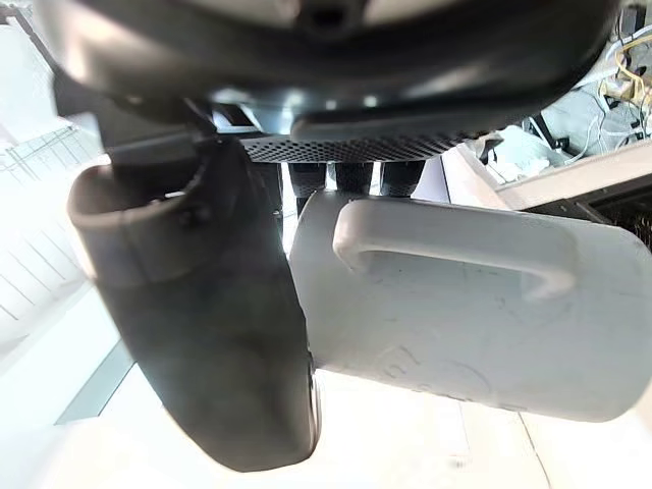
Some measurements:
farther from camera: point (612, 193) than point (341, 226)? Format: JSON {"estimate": true}
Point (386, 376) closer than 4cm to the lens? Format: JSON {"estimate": false}
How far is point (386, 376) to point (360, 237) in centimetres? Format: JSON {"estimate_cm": 4.1}
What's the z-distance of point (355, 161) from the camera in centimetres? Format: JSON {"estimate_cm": 8.9}
